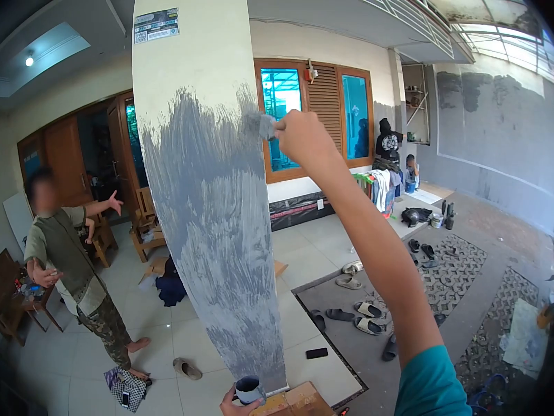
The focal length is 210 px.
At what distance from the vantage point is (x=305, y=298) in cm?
184.9

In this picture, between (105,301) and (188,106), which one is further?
(105,301)

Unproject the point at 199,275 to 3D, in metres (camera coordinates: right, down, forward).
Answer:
(-0.195, 0.171, 0.495)

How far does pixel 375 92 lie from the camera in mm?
2712

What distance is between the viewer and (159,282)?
1.869m

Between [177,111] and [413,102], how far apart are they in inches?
198.27

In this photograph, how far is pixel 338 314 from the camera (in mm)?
1611

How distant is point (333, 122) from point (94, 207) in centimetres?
288.4

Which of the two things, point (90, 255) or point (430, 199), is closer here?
point (90, 255)

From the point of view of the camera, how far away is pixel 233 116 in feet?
1.326

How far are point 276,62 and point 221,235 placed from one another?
248.2 centimetres

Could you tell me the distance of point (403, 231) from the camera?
250.4 centimetres

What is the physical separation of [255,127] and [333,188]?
9.55 inches

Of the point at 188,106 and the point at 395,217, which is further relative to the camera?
the point at 395,217

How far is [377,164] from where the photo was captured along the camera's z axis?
2.626m

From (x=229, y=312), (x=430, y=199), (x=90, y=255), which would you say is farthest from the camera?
(x=430, y=199)

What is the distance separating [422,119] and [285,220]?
4094mm

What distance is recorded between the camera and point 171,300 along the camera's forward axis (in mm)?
1718

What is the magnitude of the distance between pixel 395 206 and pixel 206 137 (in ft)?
11.462

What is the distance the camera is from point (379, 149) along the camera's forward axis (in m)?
2.894

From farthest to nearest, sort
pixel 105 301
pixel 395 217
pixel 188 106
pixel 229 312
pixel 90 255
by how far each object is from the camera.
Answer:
pixel 395 217 → pixel 90 255 → pixel 105 301 → pixel 229 312 → pixel 188 106

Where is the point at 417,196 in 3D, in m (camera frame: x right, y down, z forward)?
(2.712, -0.221, 3.449)

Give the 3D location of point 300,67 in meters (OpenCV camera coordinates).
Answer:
(0.322, -1.772, 2.255)
